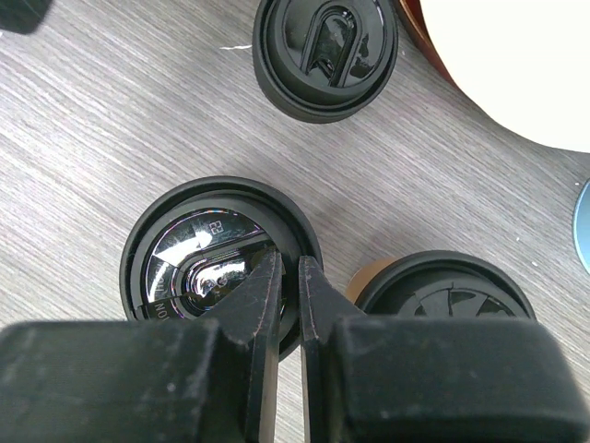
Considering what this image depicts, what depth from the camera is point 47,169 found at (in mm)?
242

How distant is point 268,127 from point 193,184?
0.107 m

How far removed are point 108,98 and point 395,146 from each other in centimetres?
19.9

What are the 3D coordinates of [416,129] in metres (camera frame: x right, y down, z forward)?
(0.083, -0.063, 0.250)

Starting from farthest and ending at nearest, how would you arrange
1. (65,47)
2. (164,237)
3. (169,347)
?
(65,47) → (164,237) → (169,347)

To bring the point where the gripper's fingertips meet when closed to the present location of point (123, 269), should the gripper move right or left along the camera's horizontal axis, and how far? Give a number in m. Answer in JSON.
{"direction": "left", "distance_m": 0.070}

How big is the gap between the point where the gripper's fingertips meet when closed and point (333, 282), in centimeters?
10.8

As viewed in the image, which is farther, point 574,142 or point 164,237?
point 574,142

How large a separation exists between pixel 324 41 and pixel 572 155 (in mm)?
195

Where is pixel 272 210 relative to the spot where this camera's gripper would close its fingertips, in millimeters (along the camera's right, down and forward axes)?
(-7, -22, 4)

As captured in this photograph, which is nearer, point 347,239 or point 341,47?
point 341,47

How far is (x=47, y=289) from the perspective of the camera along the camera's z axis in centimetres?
24.4

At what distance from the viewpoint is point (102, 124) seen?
24.3 cm

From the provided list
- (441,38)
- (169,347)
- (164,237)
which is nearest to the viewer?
(169,347)

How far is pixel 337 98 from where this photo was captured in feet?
0.686

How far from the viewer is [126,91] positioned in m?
0.243

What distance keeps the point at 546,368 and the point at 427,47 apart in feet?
0.787

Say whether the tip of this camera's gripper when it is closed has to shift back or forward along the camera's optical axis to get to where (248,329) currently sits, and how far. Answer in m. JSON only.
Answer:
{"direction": "back", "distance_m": 0.075}

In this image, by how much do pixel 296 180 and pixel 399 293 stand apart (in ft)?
0.397

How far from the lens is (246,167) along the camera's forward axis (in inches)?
9.71

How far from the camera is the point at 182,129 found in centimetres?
24.5

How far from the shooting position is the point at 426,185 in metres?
0.251

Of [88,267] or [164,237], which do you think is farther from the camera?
[88,267]

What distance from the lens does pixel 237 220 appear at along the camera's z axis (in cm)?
14.7

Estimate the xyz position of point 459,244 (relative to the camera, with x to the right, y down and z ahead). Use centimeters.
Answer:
(11.5, 1.6, 25.3)

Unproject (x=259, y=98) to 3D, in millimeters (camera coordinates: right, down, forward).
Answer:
(-25, -84, 246)

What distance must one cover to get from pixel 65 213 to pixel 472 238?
11.08 inches
